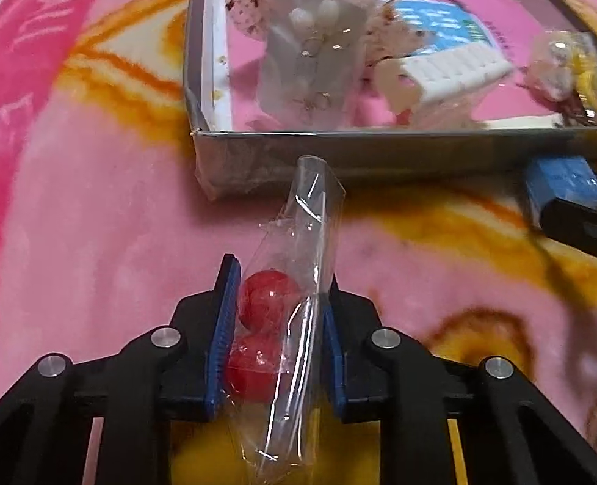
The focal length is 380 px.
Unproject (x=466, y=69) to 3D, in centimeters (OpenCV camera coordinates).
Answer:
(7.6, -7.3, 14.2)

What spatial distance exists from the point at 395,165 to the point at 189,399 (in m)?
0.11

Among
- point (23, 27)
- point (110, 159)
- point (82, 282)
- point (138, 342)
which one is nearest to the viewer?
point (138, 342)

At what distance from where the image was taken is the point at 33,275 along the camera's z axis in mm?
127

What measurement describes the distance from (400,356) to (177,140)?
0.14m

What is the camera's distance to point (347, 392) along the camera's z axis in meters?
0.07

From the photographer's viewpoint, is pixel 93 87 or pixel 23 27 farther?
pixel 23 27

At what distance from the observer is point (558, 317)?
0.13m

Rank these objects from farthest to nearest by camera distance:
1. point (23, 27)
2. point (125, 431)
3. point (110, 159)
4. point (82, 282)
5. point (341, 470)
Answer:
point (23, 27) → point (110, 159) → point (82, 282) → point (341, 470) → point (125, 431)

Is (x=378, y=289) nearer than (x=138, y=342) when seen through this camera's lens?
No

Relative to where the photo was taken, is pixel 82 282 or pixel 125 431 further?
pixel 82 282

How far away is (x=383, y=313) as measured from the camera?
0.442 ft

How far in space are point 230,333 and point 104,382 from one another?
0.03 meters

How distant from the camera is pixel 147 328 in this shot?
4.91 inches

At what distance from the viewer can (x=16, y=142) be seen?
15.6 cm

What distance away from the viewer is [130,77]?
7.10 inches

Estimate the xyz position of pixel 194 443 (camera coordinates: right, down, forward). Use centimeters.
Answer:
(-3.2, 6.7, 10.8)

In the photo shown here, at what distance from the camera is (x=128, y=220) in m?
0.14

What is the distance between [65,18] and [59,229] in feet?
0.62

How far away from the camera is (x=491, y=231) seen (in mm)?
154

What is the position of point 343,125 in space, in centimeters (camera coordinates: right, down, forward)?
(1.8, -4.5, 14.2)

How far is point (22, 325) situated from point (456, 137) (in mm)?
184

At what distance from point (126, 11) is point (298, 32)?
0.17m
